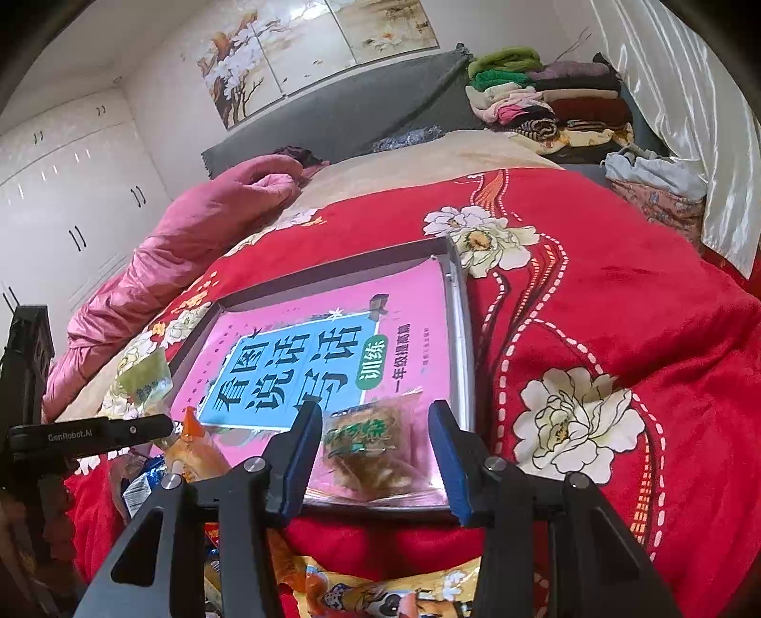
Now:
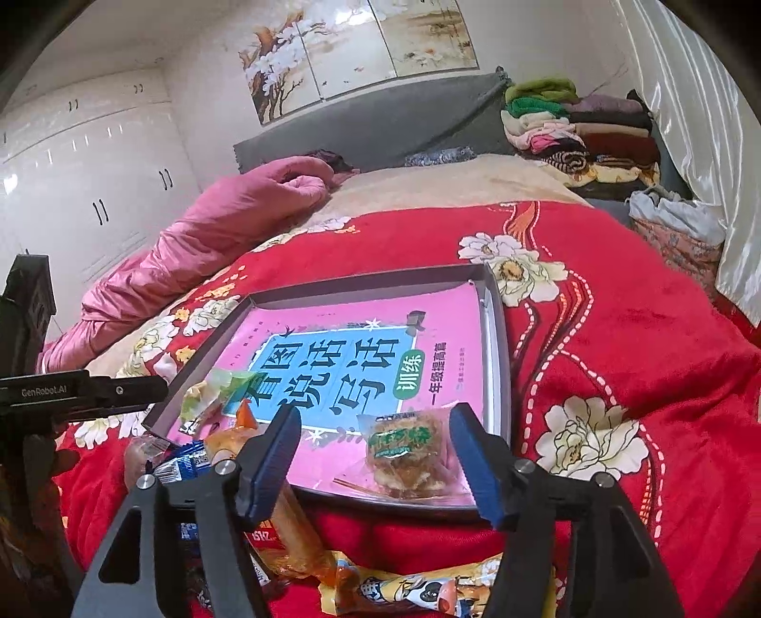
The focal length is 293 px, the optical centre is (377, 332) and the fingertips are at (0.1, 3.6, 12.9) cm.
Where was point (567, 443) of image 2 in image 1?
[551, 421]
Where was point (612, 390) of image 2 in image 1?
[596, 357]
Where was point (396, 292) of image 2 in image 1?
[359, 277]
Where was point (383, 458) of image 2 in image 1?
[337, 456]
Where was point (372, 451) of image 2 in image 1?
[327, 450]
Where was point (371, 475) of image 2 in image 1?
[330, 476]
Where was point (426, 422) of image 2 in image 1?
[383, 414]
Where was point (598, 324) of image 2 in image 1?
[574, 286]
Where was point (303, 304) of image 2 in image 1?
[269, 302]
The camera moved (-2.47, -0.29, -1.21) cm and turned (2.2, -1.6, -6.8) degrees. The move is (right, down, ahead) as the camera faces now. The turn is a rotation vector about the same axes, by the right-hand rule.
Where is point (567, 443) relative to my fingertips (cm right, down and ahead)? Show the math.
In image 1: (551, 421)
Lens distortion: too large to triangulate
Estimated depth ~ 14.6 cm
Right of the camera ~ 12.0 cm
Down from the camera ~ 7.0 cm
From the fingertips = (right, down, depth) - fingertips = (12.0, 7.0, 14.6) - (0.1, 3.6, 12.9) = (11.9, 3.4, 1.7) cm
If I closed now, would that point be between the fingertips? no
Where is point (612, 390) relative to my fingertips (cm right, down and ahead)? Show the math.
In image 1: (596, 357)
Lens distortion: too large to triangulate
Estimated depth ~ 13.9 cm
Right of the camera ~ 15.0 cm
Down from the camera ~ 3.6 cm
From the fingertips = (right, down, depth) - fingertips = (15.0, 3.6, 13.9) - (0.1, 3.6, 12.9) = (14.9, 0.0, 1.0) cm
If I closed now, would that point be between the fingertips? no
